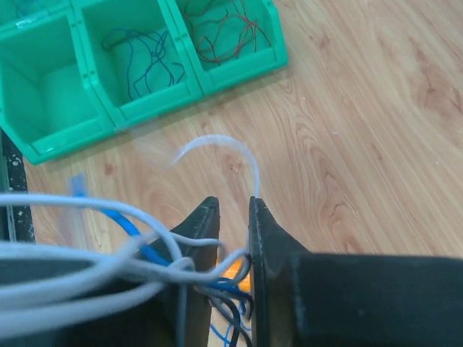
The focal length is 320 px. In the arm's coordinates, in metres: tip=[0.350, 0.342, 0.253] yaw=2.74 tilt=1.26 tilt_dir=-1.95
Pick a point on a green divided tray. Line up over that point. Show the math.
Green divided tray: at (86, 82)
Going straight down, the gripper lands at: (255, 259)
Offset right in the image: about -0.199 m
Offset up in the image: about 0.200 m
Image right, in the arm's axes = (cos(yaw), sin(yaw)) = (cos(2.74), sin(2.74)) = (-0.920, 0.391)
Image up, in the arm's axes = (-sin(yaw), cos(yaw)) = (-0.391, -0.920)
Move = offset right * image right + offset up * image up = -0.199 * (-0.920, 0.391) + 0.200 * (-0.391, -0.920) = (0.105, -0.262) m
Goal = tip + move = (0.350, 0.342) + (0.105, -0.262) = (0.455, 0.080) m
Length of the move = sqrt(0.105^2 + (-0.262)^2) = 0.282 m
Lined up already (within 0.02 m)? 0.282 >= 0.02, so no
